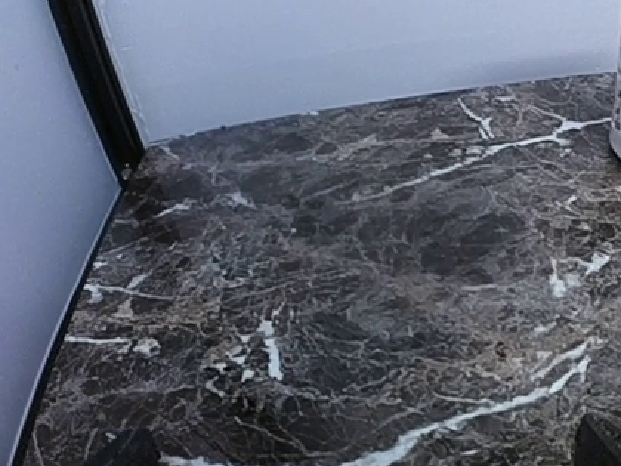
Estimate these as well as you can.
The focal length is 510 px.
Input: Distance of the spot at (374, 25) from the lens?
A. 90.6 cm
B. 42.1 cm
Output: B. 42.1 cm
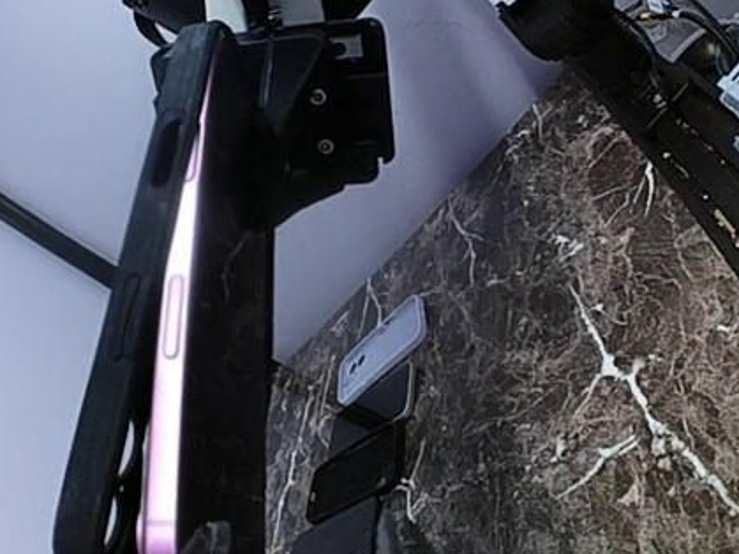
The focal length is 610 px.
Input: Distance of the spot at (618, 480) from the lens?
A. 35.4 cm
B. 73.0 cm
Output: A. 35.4 cm
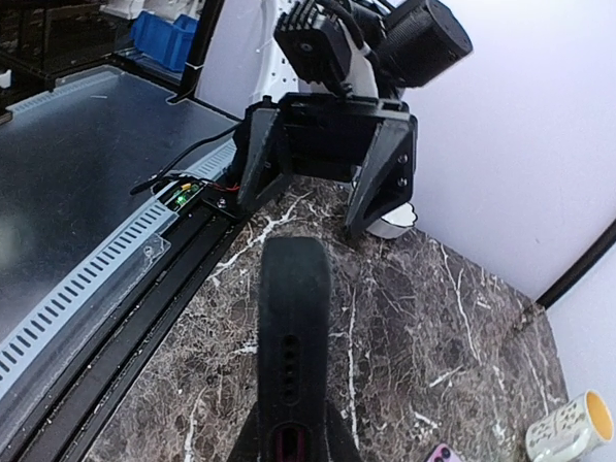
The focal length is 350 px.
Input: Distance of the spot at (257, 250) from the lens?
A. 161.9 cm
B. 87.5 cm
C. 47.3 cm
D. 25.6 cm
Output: C. 47.3 cm
